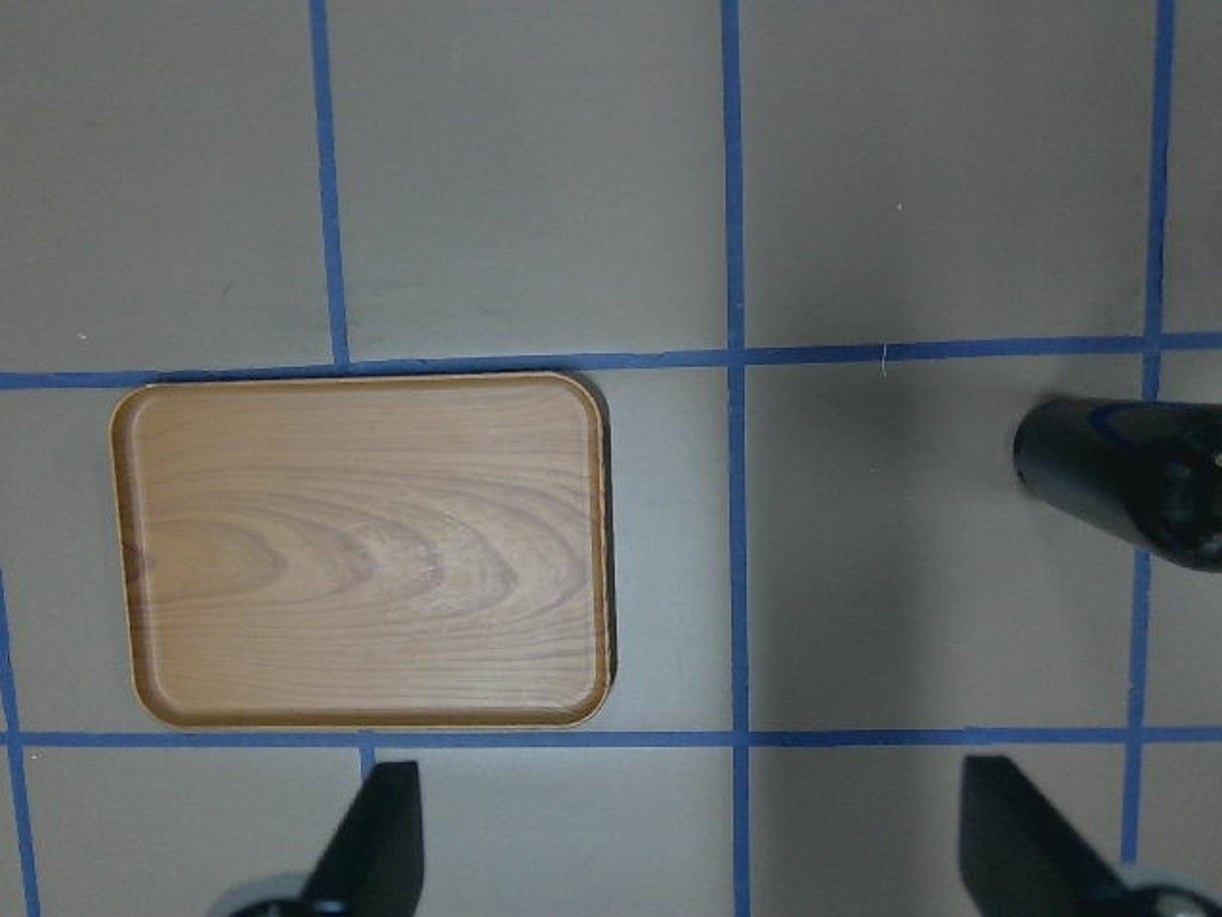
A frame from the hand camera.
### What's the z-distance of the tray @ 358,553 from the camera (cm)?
Roughly 55.6cm

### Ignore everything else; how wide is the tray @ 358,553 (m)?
Roughly 0.309m

